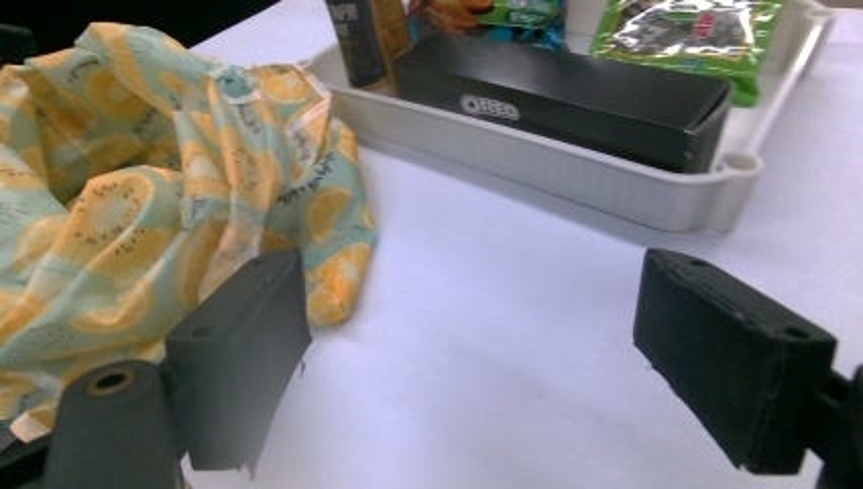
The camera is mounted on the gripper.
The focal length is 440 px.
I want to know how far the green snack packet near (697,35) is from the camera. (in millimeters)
Maybe 288 mm.
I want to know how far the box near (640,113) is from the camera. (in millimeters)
Maybe 203 mm.
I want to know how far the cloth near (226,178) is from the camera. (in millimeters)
Maybe 217 mm.
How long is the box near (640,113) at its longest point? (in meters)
Roughly 0.186 m.
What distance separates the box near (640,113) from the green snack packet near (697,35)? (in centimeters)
About 13.8 cm apart.
